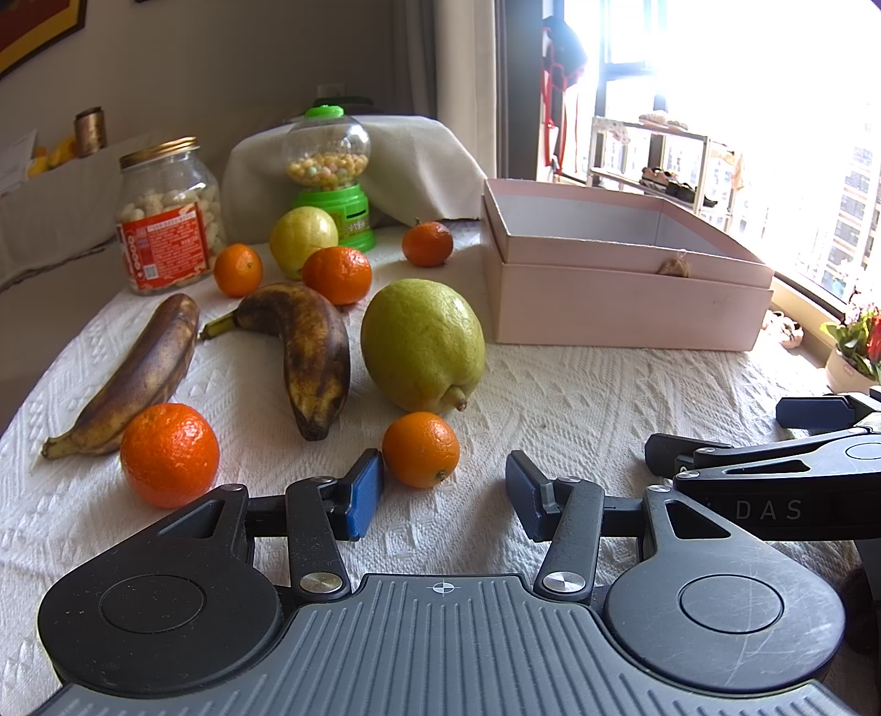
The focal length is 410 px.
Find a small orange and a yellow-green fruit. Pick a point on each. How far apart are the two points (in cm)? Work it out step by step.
Small orange: at (169, 453), depth ≈ 12.9 cm
Yellow-green fruit: at (423, 349), depth ≈ 16.9 cm
Difference in the image plane ≈ 10.4 cm
Depth difference = 16.9 - 12.9 = 4.0 cm
Distance = √(difference in the image plane² + depth difference²) = √(10.4² + 4.0²) = 11.1 cm
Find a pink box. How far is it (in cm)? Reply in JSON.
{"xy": [573, 259], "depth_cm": 21.9}
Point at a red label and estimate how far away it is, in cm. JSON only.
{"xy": [163, 247], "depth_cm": 30.8}
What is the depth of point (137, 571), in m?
0.052
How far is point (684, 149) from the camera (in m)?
1.827
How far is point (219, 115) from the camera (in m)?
0.796
